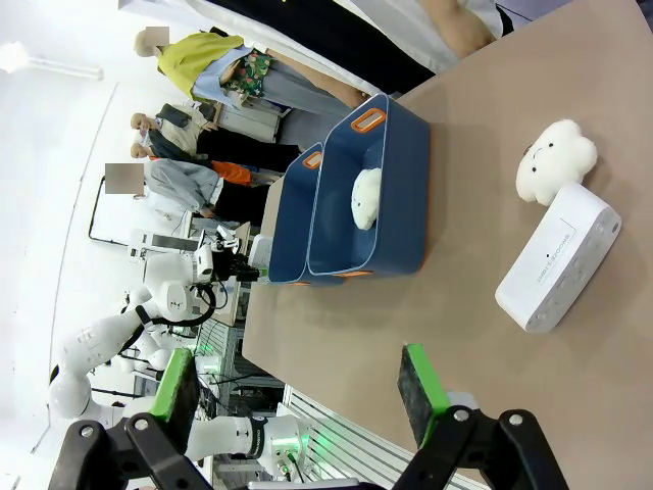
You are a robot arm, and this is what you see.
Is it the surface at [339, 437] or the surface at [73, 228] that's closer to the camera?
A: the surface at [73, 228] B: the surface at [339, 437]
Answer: B
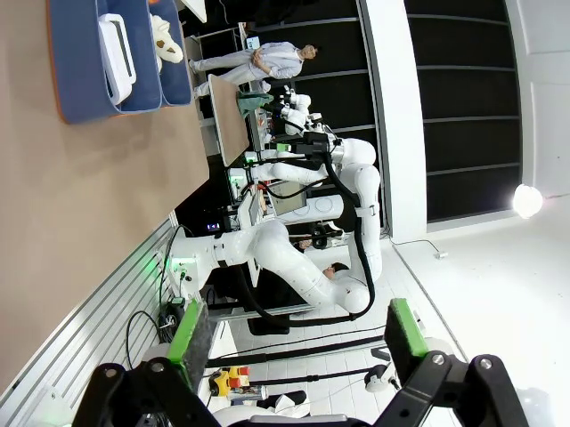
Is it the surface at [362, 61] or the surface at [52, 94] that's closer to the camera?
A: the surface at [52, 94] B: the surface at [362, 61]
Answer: A
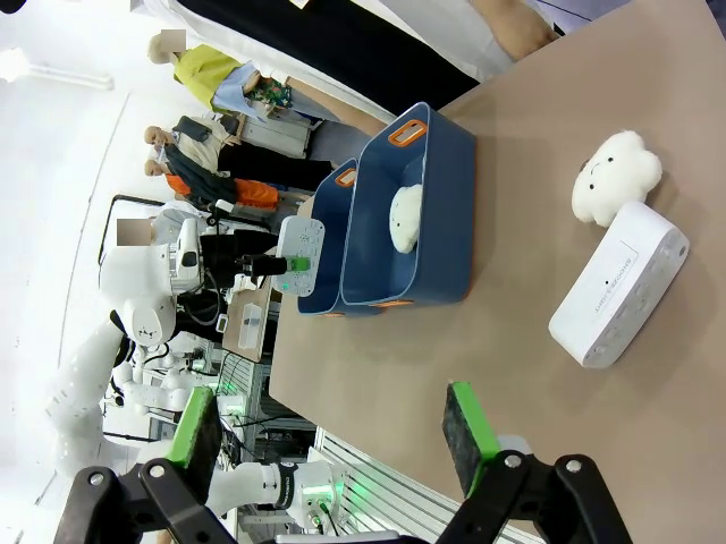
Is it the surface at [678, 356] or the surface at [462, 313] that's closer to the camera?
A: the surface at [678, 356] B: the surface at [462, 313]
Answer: A
